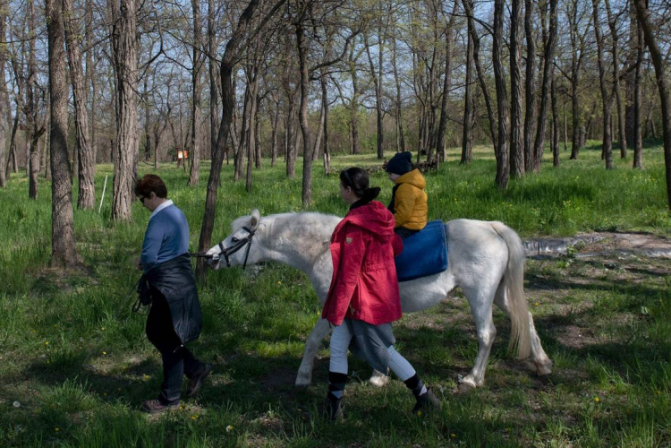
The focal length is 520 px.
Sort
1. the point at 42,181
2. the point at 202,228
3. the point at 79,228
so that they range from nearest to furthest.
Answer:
the point at 202,228, the point at 79,228, the point at 42,181

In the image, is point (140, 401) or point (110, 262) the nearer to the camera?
point (140, 401)

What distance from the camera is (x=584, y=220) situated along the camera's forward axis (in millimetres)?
10117

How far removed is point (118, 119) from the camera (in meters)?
12.0

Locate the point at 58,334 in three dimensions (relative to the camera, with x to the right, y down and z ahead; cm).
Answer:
(-307, 123, 579)

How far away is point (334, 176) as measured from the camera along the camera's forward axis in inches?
915

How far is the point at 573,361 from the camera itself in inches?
190

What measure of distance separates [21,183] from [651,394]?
103 ft

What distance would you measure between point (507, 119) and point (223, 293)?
956 cm

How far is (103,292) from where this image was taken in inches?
260

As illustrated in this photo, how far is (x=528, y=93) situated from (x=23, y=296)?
1582 cm

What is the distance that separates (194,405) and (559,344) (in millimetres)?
3603

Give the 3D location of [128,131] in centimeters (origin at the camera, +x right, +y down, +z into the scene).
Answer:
(-471, -210, 1186)

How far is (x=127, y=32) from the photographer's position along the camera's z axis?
1141 centimetres

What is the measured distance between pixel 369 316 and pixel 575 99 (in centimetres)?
2476

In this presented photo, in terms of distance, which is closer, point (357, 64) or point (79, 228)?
point (79, 228)

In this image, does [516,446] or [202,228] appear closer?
[516,446]

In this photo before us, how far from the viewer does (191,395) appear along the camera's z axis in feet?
14.8

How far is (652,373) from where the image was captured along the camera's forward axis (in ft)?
13.9

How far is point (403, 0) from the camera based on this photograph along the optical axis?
42.0 feet

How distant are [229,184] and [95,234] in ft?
28.7

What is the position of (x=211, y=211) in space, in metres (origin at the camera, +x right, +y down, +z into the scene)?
(-1.70, -0.18, 7.14)

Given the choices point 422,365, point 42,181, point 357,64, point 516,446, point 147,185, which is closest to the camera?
point 516,446
